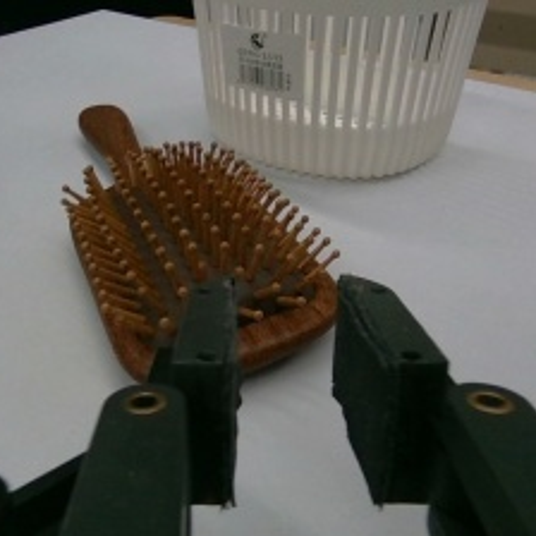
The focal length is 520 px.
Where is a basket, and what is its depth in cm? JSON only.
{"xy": [333, 75], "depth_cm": 24.0}
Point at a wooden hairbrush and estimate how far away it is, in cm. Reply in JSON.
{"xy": [190, 221], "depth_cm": 20.4}
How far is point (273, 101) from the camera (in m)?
0.261
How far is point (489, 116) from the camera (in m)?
0.348
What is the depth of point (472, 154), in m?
0.305
